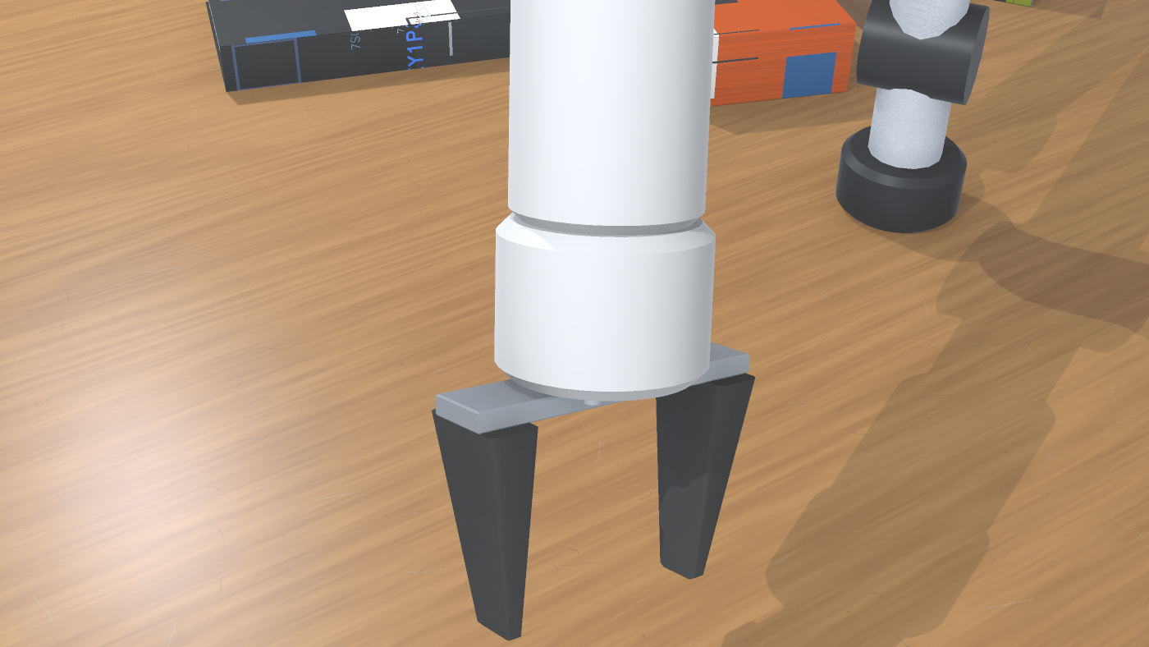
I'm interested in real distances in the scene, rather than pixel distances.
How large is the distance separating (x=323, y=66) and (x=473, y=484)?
612 millimetres

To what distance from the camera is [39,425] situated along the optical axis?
0.69 m

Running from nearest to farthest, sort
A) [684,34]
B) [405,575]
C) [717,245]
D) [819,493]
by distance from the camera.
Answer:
[684,34], [405,575], [819,493], [717,245]

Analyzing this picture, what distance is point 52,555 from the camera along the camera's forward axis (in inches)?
24.41

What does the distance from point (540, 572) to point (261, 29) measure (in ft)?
1.55

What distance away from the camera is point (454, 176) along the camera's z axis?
2.836 feet

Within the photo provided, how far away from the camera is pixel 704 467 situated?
0.43 meters

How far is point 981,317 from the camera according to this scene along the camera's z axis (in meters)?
0.76

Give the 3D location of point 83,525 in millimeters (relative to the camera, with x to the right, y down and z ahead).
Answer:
(-209, 86, 634)

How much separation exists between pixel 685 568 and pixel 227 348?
0.36m

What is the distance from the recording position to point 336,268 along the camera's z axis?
78.9cm

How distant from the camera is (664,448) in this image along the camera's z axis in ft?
1.46

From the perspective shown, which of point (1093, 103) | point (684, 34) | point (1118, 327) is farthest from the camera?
point (1093, 103)

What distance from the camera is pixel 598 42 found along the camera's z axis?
36.5cm

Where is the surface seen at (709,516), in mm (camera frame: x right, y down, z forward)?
(40, 57, 440)

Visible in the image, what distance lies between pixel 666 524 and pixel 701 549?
1.4cm

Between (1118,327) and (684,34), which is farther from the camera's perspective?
(1118,327)

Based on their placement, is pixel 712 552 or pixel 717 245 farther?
pixel 717 245

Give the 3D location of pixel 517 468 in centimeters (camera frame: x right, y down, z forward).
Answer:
(-1.5, 3.7, 38.3)

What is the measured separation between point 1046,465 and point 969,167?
26.1cm

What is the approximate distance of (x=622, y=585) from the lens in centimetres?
61.1

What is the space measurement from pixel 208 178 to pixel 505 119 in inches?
7.26

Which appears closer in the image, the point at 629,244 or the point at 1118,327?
the point at 629,244
